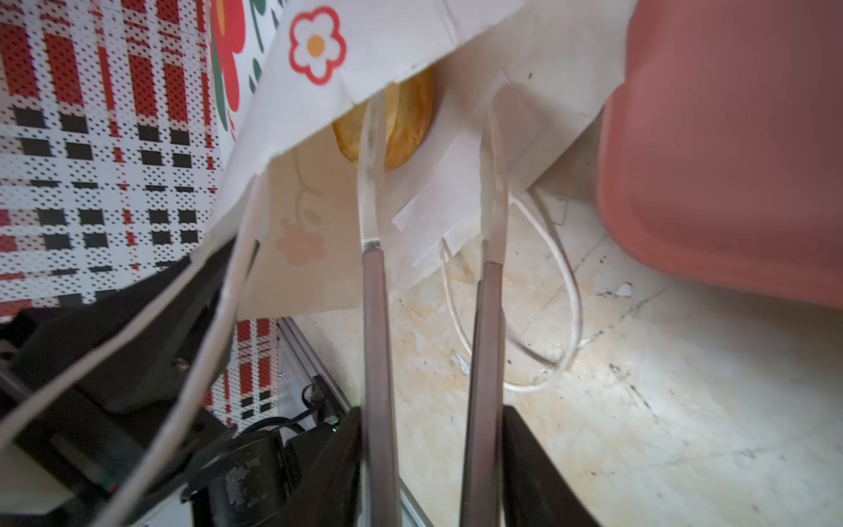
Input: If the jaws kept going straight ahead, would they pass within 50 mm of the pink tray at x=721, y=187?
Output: No
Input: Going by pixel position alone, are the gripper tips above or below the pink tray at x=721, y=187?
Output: Below
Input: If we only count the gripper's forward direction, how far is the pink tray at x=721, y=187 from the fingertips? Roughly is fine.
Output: 4 cm
